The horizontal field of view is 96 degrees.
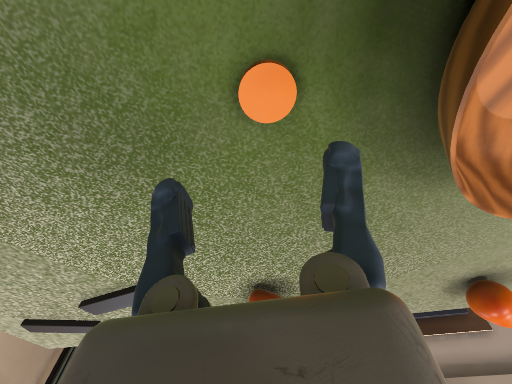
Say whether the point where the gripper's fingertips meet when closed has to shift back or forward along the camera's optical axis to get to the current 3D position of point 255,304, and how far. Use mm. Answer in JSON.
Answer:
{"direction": "back", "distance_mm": 74}

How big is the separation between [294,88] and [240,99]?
53 millimetres

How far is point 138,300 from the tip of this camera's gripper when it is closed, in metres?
0.075

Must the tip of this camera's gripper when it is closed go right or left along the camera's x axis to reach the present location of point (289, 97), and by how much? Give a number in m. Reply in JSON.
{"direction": "right", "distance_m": 0.034}

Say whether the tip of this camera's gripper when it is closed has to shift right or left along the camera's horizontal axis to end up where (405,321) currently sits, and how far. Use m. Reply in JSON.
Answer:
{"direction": "right", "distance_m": 0.028}

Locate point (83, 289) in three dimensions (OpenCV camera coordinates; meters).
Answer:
(-0.373, 0.211, 0.494)

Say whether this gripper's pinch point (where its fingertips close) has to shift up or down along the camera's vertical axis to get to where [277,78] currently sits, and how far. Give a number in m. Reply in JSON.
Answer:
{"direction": "up", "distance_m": 0.096}

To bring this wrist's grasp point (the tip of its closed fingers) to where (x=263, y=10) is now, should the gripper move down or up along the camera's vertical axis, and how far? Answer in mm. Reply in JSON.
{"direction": "up", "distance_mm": 143}

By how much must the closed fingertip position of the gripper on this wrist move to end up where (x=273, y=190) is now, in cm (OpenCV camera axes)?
(2.6, 0.6, 19.4)

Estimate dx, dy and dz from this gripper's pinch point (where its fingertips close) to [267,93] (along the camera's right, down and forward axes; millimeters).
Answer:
(13, -86, 96)

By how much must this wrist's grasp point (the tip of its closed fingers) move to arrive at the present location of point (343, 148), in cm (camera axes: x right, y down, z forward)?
(4.0, -1.1, -2.3)

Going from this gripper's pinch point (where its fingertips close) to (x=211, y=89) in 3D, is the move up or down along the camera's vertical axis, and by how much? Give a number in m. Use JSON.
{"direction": "up", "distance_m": 0.095}

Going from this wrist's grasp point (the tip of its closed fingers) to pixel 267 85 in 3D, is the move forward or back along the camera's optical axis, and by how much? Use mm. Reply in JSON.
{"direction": "forward", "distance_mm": 92}

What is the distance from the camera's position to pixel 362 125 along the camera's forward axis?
256mm

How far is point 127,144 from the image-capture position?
269 millimetres

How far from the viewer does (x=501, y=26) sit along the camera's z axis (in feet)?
0.405

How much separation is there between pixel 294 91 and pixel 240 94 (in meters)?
0.052

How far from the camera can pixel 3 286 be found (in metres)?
0.482

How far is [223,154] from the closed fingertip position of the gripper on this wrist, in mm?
165

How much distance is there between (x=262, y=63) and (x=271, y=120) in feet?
0.175
